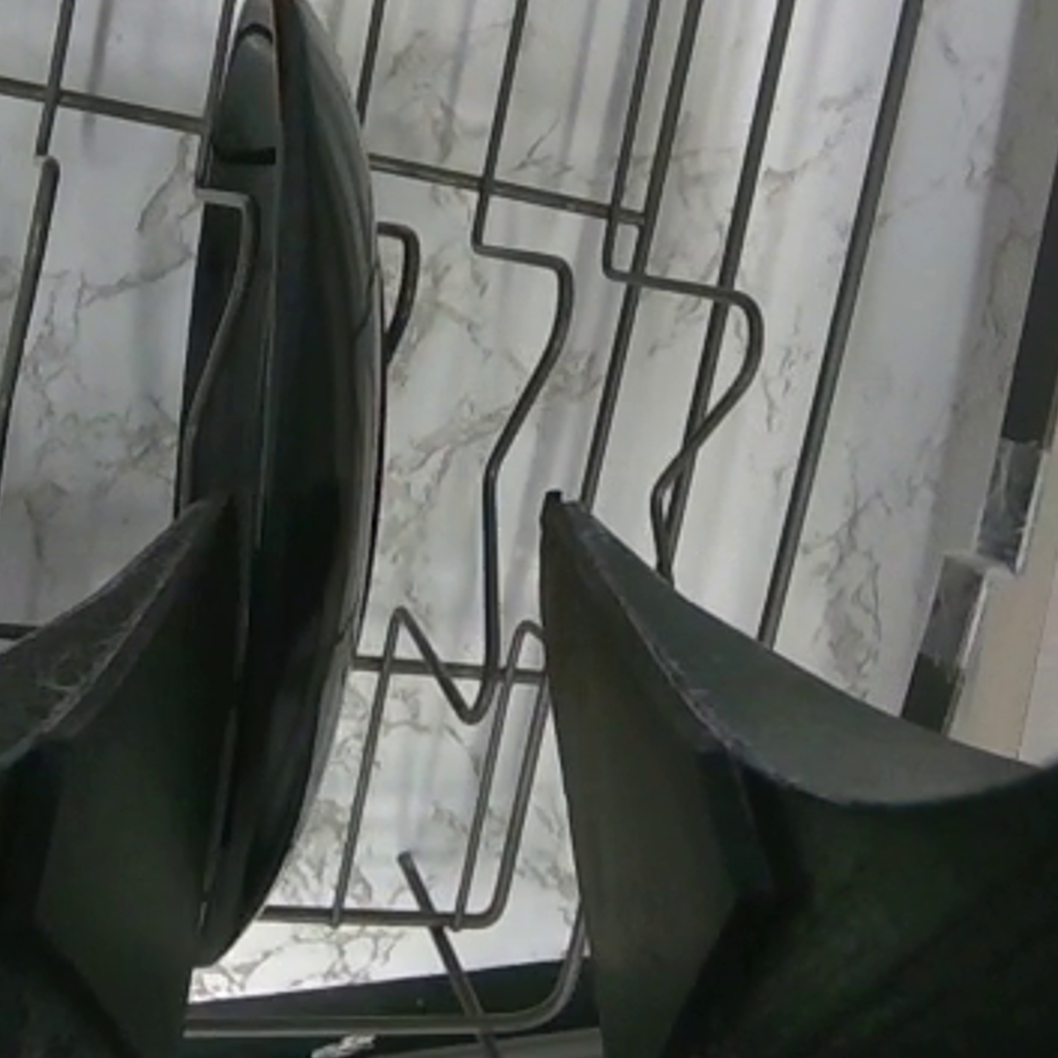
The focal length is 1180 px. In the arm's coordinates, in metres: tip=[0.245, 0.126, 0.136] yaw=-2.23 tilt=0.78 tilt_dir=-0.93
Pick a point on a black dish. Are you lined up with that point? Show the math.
Black dish: pixel (295, 394)
Going straight down, the gripper lands at: (252, 393)
Offset right in the image ≈ -0.014 m (as if seen from straight overhead; perspective puts the point's pixel right of the landing spot)
Offset up in the image ≈ 0.020 m
Image right, in the arm's axes = (cos(yaw), sin(yaw)) = (cos(-2.23), sin(-2.23)) = (-0.612, -0.790)
Image up, in the arm's axes = (-sin(yaw), cos(yaw)) = (0.790, -0.612)
Move = offset right * image right + offset up * image up = -0.014 * (-0.612, -0.790) + 0.020 * (0.790, -0.612) = (0.024, -0.001) m
Goal = tip + move = (0.245, 0.126) + (0.024, -0.001) = (0.269, 0.125) m
Length of the move = sqrt(0.024^2 + (-0.001)^2) = 0.024 m
Lined up (within 0.02 m)? 0.024 >= 0.02, so no
